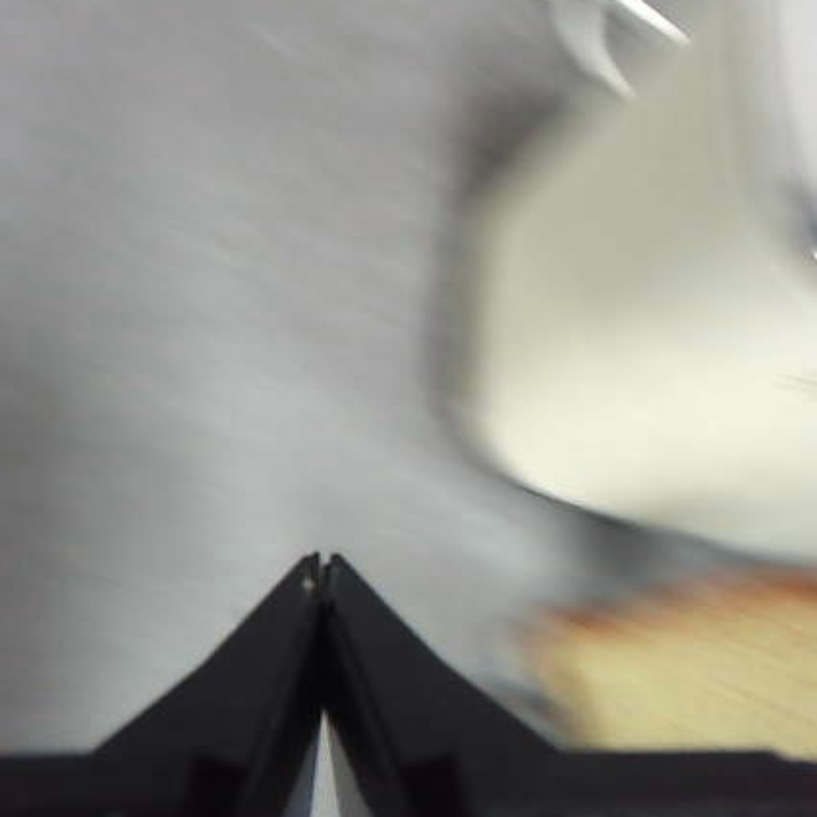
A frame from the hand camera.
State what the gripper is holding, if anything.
Nothing visible
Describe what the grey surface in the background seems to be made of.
It looks like it could be brushed metal, though the blur makes it hard to be sure.
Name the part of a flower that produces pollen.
The anther
Tell me whether the blurred toaster at (653,348) sits left of the fingers.
No.
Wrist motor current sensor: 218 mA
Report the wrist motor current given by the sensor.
The wrist motor current is 218 mA.
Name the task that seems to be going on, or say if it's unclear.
Unclear, perhaps handling bread
